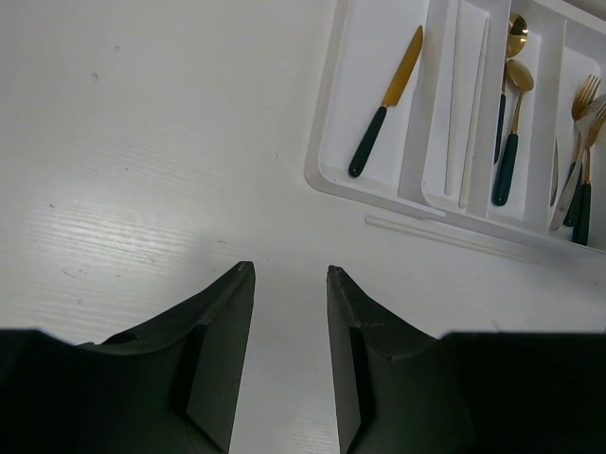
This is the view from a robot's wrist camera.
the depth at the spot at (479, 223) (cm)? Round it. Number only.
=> 37
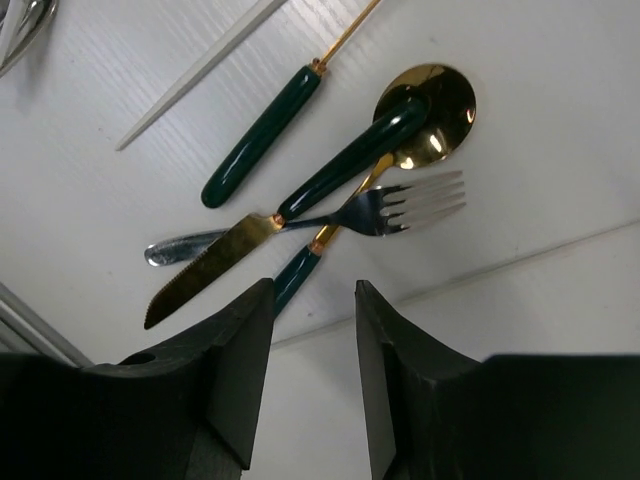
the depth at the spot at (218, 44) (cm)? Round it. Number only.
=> 17
